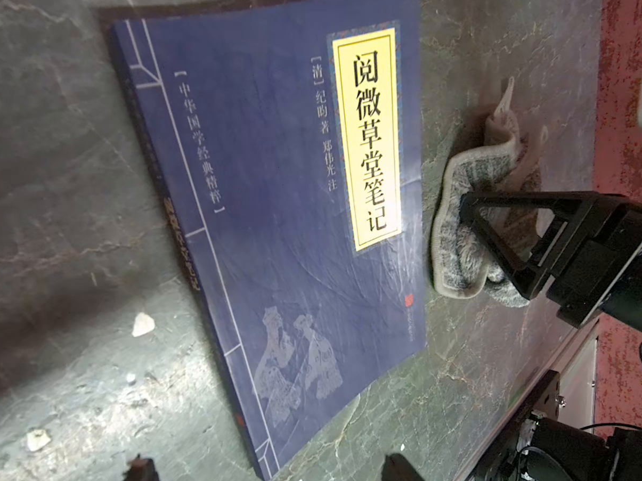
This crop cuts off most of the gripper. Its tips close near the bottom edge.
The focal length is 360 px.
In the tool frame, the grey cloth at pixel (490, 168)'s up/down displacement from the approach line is 3.3 cm up.
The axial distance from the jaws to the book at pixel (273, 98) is 10.2 cm.
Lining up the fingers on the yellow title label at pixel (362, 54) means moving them 4.2 cm right and 9.7 cm up.
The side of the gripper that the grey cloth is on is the right.
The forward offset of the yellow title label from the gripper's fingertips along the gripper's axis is 12.5 cm.
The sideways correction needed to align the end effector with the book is 0.1 cm right.
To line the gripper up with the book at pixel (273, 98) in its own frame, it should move 0.1 cm right and 8.0 cm up.
